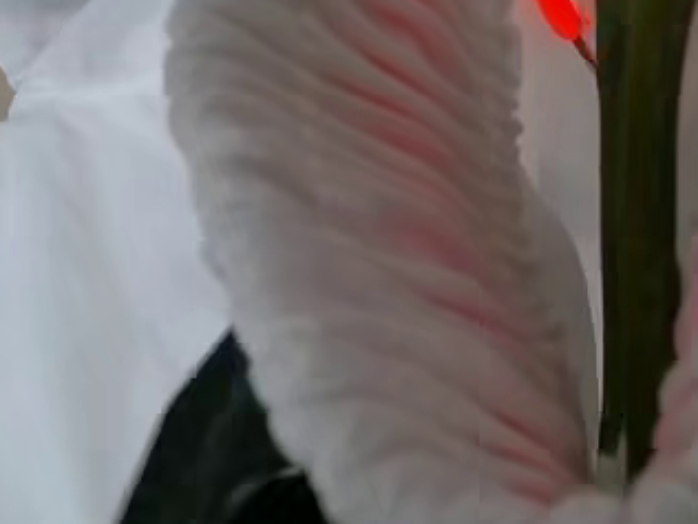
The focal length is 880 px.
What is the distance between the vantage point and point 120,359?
259 millimetres

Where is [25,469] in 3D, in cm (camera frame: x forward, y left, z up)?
(25.7, 8.7, -5.6)

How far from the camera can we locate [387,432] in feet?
0.246

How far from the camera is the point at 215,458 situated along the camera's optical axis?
0.234 ft

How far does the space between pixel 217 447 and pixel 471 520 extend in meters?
0.021

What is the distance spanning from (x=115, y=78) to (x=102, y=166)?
0.092 feet

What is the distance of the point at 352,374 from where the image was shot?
75mm

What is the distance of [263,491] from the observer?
0.071 m

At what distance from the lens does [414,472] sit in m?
0.074

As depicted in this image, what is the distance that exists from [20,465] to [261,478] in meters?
0.207

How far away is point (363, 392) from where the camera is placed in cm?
7.5

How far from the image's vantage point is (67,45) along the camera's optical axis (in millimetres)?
288

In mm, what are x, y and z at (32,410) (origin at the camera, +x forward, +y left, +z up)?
(261, 87, -41)

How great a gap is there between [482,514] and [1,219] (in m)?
0.240
